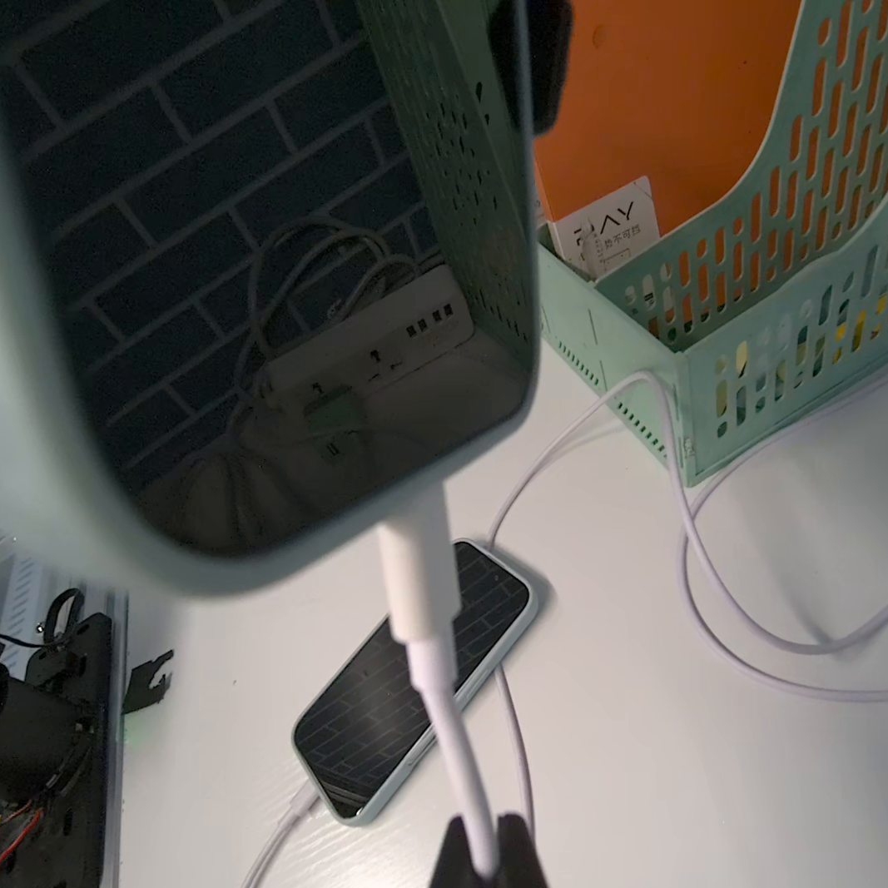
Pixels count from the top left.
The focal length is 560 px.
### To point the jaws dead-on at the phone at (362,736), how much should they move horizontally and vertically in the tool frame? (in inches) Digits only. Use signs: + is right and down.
-2.4, 5.7

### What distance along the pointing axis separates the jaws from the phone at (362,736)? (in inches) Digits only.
6.2

